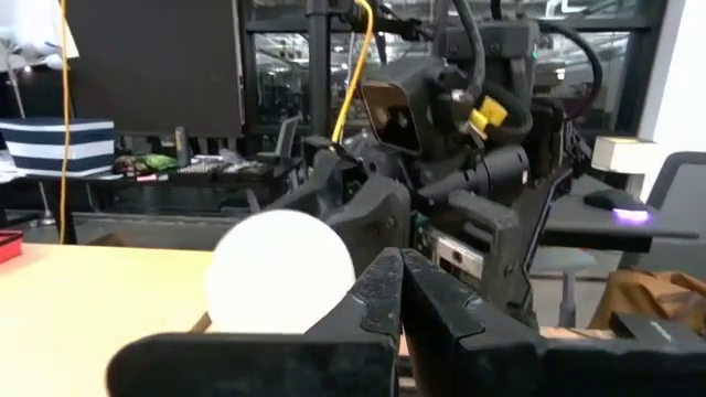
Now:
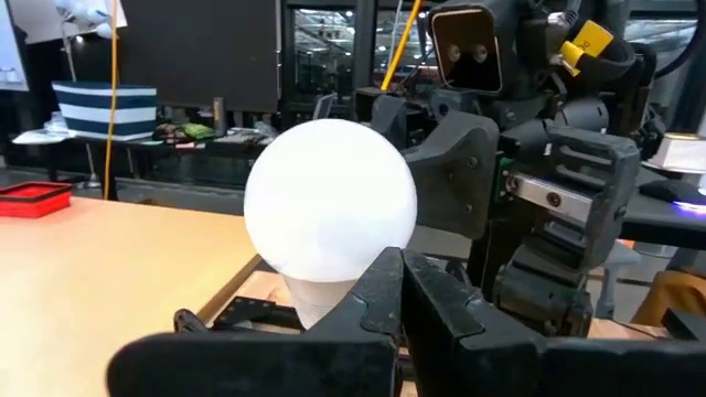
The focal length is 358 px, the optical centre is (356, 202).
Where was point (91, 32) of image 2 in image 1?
[39, 64]
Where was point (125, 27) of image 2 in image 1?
[76, 57]
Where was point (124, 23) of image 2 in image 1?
[75, 54]
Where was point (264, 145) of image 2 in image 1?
[230, 173]
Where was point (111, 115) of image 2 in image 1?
[65, 153]
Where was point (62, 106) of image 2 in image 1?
[9, 144]
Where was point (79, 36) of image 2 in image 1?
[27, 67]
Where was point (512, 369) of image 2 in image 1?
on the gripper
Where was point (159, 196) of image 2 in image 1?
[121, 230]
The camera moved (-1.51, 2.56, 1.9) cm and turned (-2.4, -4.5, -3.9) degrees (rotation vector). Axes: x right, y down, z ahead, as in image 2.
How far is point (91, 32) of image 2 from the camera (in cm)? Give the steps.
Same point in image 1: (39, 64)
Lens distortion: small
With the camera's turn undone = (39, 64) rotated by (2.4, 4.5, 3.9) degrees = (91, 36)
Disparity in y = 36 − 32 = 4 px, too small to triangulate
Estimated depth ≈ 312.6 cm
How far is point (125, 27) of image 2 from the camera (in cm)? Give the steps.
Same point in image 1: (76, 57)
Lens distortion: small
With the camera's turn undone = (76, 57) rotated by (2.4, 4.5, 3.9) degrees = (125, 31)
Disparity in y = 31 − 27 = 4 px, too small to triangulate
Estimated depth ≈ 305.7 cm
